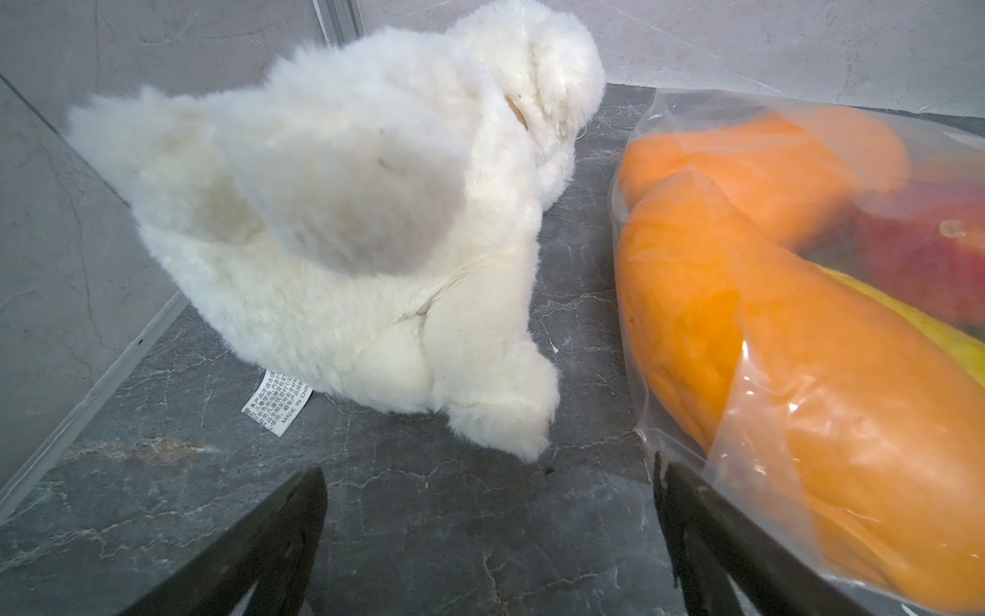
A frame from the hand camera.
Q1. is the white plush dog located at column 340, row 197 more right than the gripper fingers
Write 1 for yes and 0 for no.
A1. 0

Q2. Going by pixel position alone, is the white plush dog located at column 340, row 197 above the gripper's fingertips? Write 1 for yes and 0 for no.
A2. 1

